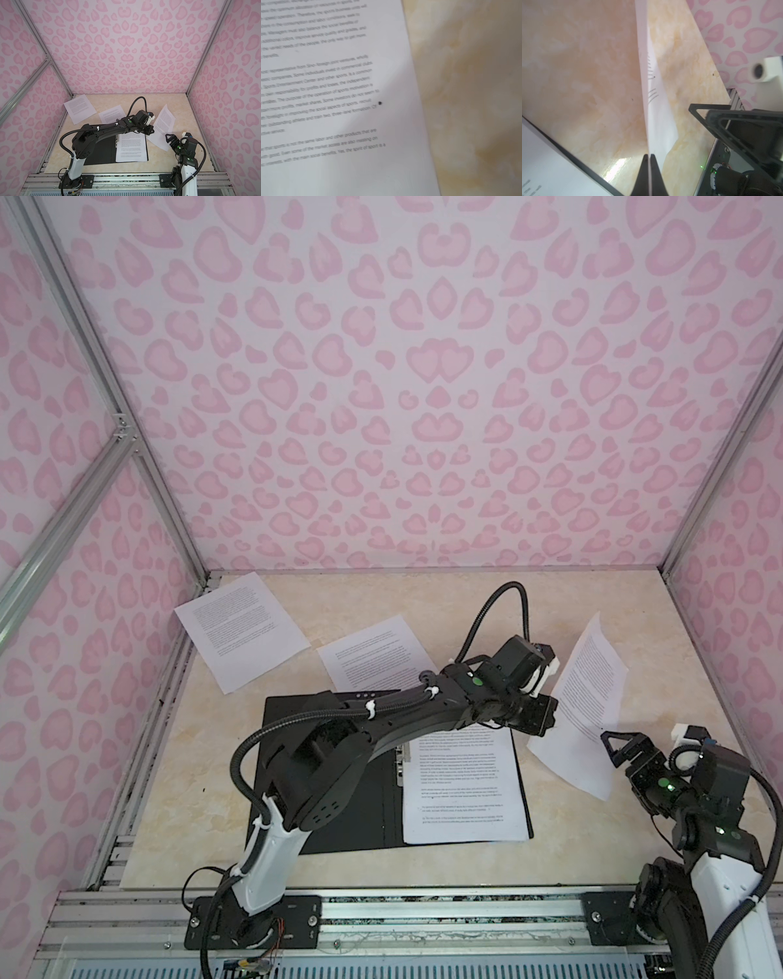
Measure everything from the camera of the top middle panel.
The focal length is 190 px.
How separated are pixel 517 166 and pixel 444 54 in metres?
0.08

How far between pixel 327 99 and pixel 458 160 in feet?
0.35

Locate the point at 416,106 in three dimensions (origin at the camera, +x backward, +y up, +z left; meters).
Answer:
(-0.156, -0.007, -0.019)

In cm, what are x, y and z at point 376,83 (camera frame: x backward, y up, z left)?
(-16.4, 1.2, 1.5)

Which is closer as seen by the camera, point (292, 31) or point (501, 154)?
point (501, 154)

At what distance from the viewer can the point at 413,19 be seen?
169 millimetres

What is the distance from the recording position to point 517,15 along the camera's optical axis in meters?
0.13

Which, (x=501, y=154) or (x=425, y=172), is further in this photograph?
(x=425, y=172)

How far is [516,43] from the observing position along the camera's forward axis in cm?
12.8

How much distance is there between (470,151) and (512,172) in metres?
0.02

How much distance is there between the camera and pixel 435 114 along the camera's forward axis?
0.15 m

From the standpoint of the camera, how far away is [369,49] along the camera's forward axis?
0.17 metres

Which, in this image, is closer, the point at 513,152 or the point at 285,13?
the point at 513,152

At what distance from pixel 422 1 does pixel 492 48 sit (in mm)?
67

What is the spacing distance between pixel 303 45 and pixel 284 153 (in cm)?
8.9

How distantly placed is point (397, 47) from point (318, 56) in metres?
0.07

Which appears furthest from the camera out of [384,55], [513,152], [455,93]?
[384,55]

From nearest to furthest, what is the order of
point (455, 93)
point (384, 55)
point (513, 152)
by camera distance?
point (513, 152) < point (455, 93) < point (384, 55)

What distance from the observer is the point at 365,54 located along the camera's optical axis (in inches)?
6.56

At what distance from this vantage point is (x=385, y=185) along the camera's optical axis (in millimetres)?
150

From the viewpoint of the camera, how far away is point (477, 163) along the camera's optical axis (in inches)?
5.04

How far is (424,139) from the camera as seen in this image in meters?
0.15

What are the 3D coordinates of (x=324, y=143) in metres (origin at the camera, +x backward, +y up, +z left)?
(-0.147, -0.036, 0.057)
